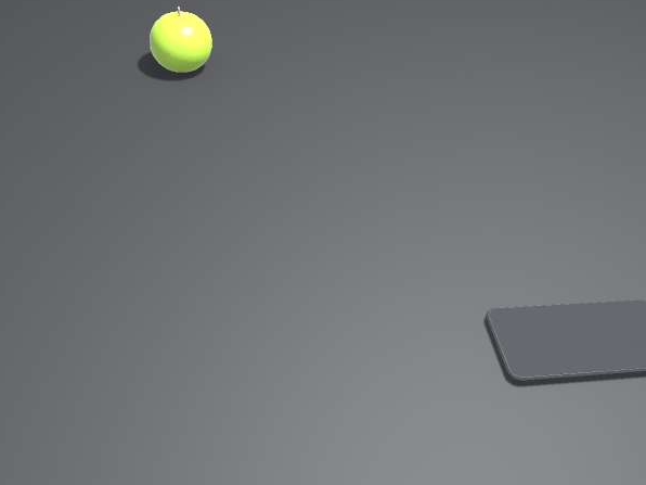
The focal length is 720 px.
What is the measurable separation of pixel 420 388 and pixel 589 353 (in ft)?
0.475

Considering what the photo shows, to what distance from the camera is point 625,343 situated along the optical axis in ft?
1.942

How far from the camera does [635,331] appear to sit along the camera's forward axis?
60.2 cm

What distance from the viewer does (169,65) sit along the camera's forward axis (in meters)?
0.833

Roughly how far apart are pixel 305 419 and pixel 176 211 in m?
0.253

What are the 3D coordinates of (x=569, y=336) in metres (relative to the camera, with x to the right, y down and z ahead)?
(0.203, 0.078, 0.593)

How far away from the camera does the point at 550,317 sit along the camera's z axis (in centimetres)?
60.7

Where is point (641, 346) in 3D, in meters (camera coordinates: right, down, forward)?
(0.261, 0.085, 0.591)

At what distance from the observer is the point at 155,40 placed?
82.0 cm

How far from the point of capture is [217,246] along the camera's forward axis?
652mm

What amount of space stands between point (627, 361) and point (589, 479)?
0.370ft

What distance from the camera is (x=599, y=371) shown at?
0.570 m

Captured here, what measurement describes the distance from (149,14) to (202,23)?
0.166 m

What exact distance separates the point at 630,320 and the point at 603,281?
0.053 m

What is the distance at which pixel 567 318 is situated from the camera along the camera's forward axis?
23.91 inches

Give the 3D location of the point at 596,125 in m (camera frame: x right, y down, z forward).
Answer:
(0.324, -0.139, 0.842)

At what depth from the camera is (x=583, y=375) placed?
0.568 m
